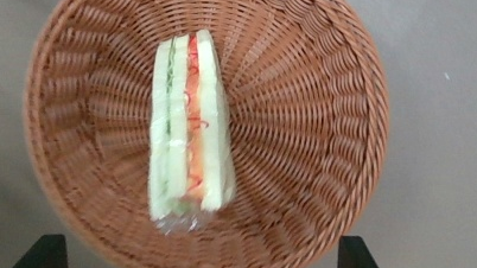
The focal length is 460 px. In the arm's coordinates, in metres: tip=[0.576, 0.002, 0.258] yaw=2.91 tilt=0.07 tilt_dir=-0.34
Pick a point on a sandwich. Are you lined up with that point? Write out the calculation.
Sandwich: at (190, 132)
Where the gripper would land: (244, 111)
Offset right in the image ≈ -0.034 m
Offset up in the image ≈ 0.000 m
Image right, in the arm's axes = (cos(yaw), sin(yaw)) = (cos(2.91), sin(2.91)) = (-0.973, 0.230)
Image up, in the arm's axes = (-sin(yaw), cos(yaw)) = (-0.230, -0.973)
Move = offset right × image right + offset up × image up = -0.034 × (-0.973, 0.230) + 0.000 × (-0.230, -0.973) = (0.033, -0.008) m
New position = tip + move = (0.576, 0.002) + (0.033, -0.008) = (0.609, -0.006) m
Distance to move = √(0.033² + (-0.008)²) = 0.034 m
Lined up (within 0.02 m)? 0.034 ≥ 0.02, so no
